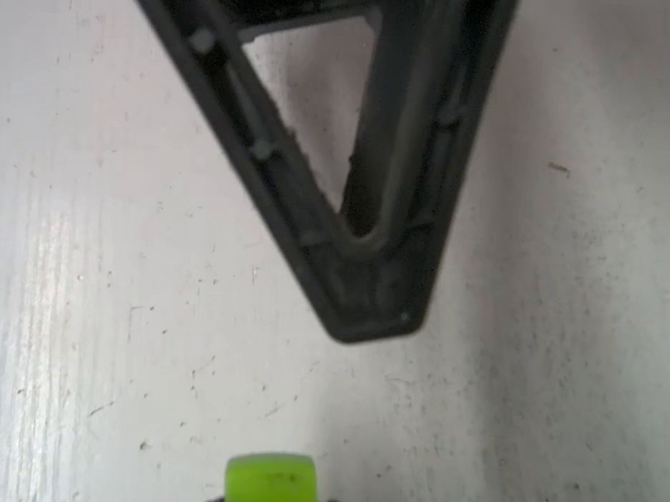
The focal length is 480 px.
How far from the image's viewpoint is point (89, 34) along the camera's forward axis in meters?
0.182

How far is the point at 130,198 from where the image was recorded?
166mm

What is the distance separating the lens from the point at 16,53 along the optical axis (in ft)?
0.572

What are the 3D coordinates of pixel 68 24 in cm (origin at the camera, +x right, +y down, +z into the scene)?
(-10.8, -8.5, 18.2)

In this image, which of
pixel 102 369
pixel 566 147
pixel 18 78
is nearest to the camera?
pixel 102 369

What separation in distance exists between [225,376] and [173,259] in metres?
0.042

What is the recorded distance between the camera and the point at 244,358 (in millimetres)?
158

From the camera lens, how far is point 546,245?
0.190 m

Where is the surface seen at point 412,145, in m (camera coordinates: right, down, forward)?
(0.010, -0.014, 0.069)

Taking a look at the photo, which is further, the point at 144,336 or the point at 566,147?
the point at 566,147

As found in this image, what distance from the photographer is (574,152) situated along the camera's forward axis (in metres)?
0.204

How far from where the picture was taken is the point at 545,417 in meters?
0.172

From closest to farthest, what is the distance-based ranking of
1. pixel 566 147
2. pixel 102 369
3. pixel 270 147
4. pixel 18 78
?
pixel 270 147
pixel 102 369
pixel 18 78
pixel 566 147

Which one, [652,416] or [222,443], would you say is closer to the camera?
[222,443]

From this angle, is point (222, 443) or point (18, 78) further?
point (18, 78)

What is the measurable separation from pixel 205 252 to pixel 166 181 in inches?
1.16

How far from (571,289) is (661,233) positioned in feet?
0.146

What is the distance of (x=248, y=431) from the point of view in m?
0.152

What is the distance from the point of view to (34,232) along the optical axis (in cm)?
15.6

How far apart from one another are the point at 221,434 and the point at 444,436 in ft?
0.238

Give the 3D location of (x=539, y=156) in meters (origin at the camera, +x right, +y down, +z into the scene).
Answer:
(0.078, -0.034, 0.201)

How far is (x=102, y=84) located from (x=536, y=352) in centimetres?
18.5

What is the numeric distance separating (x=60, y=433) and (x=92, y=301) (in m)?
0.040
